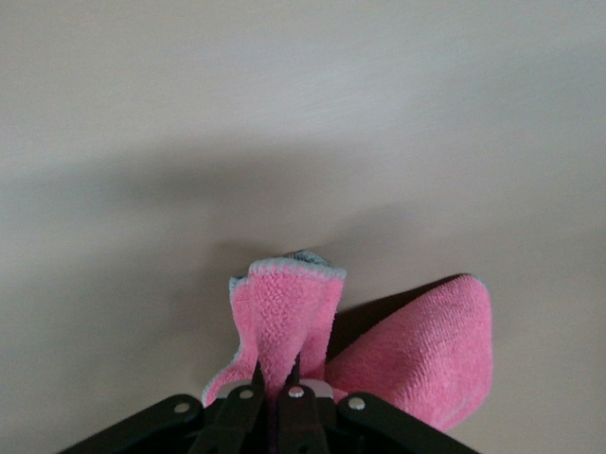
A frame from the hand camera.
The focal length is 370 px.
**I need to know: is the spot at pixel [573, 136] over 10 cm from the camera? Yes or no?**
Yes.

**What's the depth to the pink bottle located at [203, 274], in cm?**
No pink bottle in this image.

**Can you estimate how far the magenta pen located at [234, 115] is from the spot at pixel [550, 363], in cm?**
Not visible.

**Locate the cloth and estimate the distance from the camera (cm).**
[284, 317], 14.4 cm

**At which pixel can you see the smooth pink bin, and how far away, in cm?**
Smooth pink bin not found.

